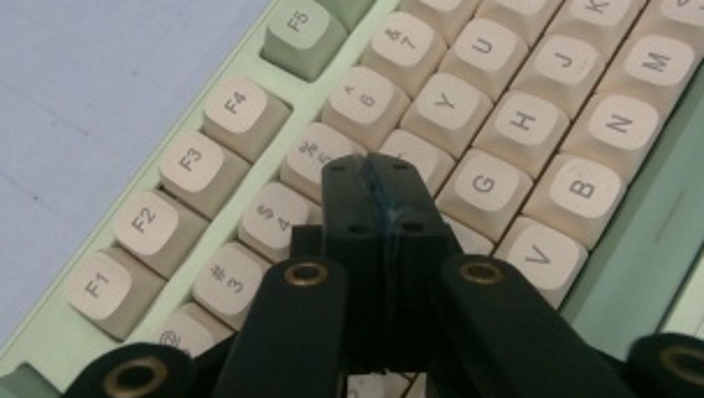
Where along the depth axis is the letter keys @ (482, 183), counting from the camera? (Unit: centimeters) around 16.1 centimeters
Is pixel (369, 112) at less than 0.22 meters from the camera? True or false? true
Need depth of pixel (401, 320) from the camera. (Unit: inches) around 3.7 inches
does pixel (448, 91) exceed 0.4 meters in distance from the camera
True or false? false
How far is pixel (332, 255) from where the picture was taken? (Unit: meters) around 0.090 meters
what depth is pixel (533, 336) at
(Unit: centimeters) around 6.7 centimeters
